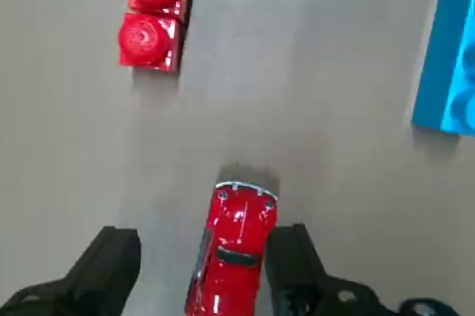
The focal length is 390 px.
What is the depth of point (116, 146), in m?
0.266
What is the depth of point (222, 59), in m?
0.263
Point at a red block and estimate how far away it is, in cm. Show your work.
Pixel: (149, 39)
Edges: (146, 67), (153, 16)
Apparent span = √((153 − 146)² + (67 − 16)²) = 51 px
Physical span ≈ 2.8 cm
Depth = focal length × physical span ÷ apparent span = 390 × 2.8 ÷ 51 = 21.4 cm
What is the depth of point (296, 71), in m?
0.265
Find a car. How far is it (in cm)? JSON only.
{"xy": [241, 213], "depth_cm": 24.1}
